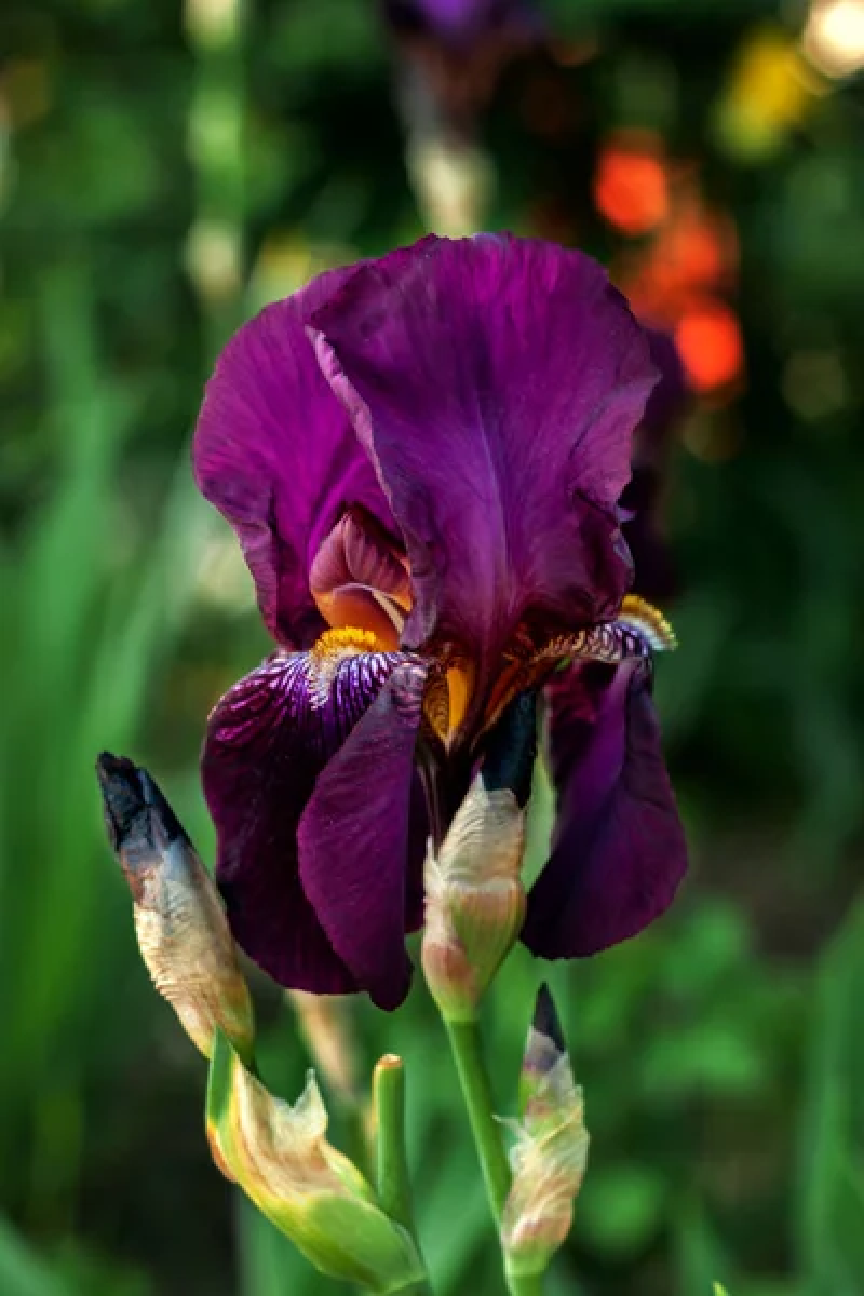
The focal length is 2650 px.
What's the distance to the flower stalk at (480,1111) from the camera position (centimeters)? 41
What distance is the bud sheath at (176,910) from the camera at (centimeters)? 42
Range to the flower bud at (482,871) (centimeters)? 40
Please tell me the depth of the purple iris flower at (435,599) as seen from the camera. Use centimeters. 41
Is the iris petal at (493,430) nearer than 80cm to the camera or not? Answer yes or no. Yes
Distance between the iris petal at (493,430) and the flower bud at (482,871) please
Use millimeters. 68
